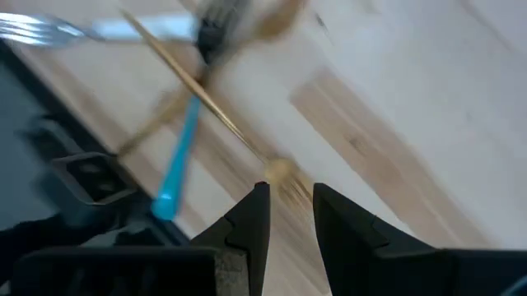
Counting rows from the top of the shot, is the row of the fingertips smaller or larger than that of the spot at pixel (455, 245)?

Smaller.

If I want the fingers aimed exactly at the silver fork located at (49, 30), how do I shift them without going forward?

19.3 cm to the left, then 7.1 cm up.

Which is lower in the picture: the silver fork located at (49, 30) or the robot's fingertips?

The robot's fingertips.

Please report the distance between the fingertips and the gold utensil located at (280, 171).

9.8 cm.

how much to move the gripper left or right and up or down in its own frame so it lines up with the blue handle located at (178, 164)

8.3 cm to the left, then 3.1 cm down.

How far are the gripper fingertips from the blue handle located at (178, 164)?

13.3 cm.

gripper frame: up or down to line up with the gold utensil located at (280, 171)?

Down.

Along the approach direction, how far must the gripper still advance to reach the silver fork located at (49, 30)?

14.5 cm.

